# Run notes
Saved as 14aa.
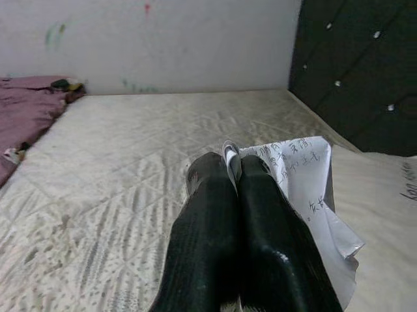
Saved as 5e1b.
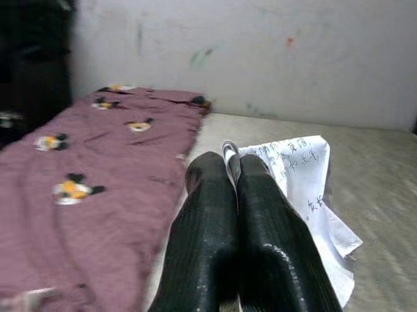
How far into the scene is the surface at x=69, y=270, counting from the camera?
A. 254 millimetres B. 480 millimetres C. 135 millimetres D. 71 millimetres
B

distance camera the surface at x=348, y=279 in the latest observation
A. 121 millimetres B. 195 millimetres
A

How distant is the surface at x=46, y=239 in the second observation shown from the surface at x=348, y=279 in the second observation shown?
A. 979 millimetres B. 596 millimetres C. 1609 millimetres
B

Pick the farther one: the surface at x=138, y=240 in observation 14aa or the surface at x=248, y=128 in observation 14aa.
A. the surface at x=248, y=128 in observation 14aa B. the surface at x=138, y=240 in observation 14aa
A

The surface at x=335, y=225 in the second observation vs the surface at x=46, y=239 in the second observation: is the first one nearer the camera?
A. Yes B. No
A

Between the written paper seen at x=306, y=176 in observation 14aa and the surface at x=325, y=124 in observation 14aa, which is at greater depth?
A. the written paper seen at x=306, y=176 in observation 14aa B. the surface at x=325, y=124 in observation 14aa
B

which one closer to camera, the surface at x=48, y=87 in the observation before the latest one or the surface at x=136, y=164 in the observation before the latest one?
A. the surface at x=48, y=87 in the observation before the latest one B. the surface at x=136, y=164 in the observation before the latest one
B

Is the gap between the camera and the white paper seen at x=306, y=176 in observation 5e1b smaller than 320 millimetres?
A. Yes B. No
A

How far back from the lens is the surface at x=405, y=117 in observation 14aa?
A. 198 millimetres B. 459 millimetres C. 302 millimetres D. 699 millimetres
D

